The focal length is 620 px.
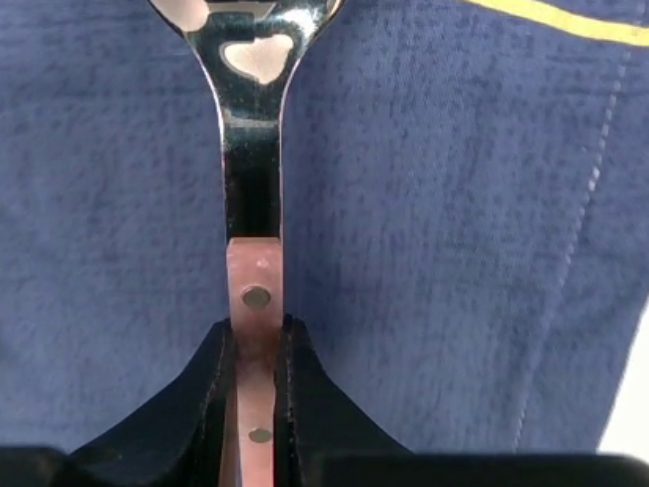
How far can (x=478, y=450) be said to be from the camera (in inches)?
6.62

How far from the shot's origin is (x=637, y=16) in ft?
0.390

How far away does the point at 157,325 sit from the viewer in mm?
158

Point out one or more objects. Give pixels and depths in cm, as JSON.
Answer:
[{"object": "spoon", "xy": [250, 168], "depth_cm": 11.8}]

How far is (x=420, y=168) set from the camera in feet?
0.441

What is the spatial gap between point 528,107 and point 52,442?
16.0 cm

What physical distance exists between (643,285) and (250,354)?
0.090 meters

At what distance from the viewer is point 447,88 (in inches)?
4.97

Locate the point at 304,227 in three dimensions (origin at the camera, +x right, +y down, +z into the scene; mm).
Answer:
(-5, -4, 141)

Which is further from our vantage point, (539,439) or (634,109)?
(539,439)

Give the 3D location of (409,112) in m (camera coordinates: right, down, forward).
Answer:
(0.017, -0.027, 0.129)

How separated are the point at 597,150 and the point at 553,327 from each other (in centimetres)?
4.4

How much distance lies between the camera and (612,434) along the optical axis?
0.169 meters

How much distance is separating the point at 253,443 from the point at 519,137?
89 mm

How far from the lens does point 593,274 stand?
144 millimetres

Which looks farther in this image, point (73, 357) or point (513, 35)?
point (73, 357)

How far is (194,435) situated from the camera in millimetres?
79

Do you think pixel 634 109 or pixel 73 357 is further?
pixel 73 357
